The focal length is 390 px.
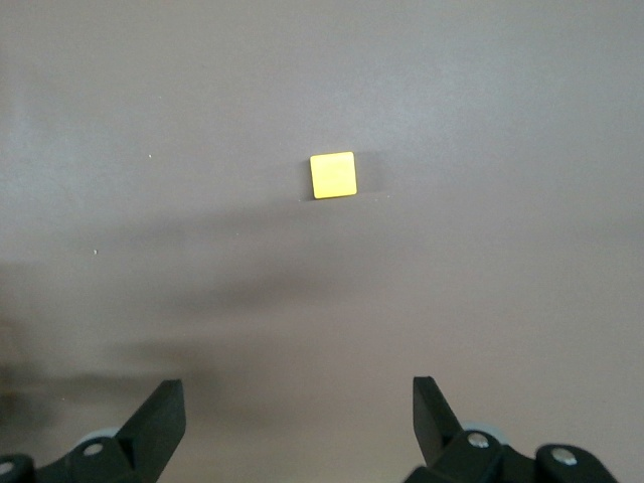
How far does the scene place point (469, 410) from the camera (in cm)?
55.8

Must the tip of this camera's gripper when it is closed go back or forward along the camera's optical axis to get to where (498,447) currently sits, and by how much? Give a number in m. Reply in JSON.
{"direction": "back", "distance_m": 0.062}

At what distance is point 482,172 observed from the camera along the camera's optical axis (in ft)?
1.602

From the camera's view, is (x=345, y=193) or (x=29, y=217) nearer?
(x=345, y=193)

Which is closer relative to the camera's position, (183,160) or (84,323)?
(183,160)

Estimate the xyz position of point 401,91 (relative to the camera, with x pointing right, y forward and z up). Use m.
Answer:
(0.094, 0.471, 0.184)

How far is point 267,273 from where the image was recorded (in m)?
0.523

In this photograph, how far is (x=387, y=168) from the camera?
0.491 meters

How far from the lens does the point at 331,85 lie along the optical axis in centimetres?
47.2

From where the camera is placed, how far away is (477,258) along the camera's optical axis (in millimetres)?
511

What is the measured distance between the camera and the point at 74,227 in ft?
1.697

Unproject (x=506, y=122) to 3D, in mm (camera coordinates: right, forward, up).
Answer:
(223, 475, 148)

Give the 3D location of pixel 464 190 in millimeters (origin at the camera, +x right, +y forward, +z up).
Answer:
(178, 494, 67)

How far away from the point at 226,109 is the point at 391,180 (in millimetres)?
224

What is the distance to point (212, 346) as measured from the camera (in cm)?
54.8

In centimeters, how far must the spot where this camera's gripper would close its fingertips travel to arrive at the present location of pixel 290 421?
45.5

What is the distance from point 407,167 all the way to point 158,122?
31.7 centimetres

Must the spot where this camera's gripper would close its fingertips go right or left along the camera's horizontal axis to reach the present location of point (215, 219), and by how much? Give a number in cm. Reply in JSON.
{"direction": "left", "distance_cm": 13.2}

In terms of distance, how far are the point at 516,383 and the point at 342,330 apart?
0.854 feet

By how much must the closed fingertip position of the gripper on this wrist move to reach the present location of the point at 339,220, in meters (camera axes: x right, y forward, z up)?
(0.030, 0.343, 0.089)

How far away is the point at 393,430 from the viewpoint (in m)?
0.569

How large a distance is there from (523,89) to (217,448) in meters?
0.648

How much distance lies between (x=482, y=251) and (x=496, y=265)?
0.091 ft

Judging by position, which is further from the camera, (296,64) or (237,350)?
(237,350)

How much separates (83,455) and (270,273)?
42.3cm
